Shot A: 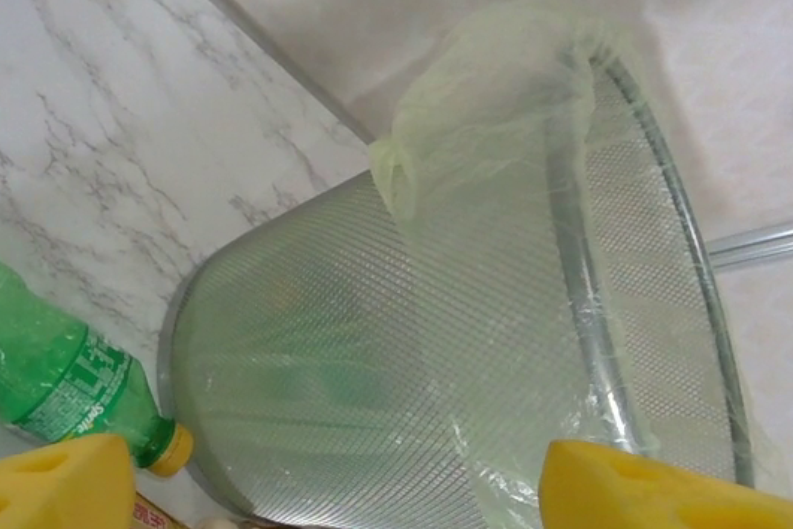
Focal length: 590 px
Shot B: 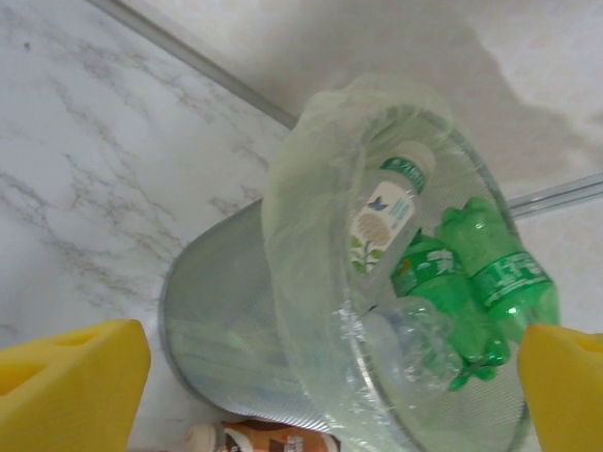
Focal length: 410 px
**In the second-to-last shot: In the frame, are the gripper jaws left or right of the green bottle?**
right

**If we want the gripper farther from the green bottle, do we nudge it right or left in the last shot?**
left

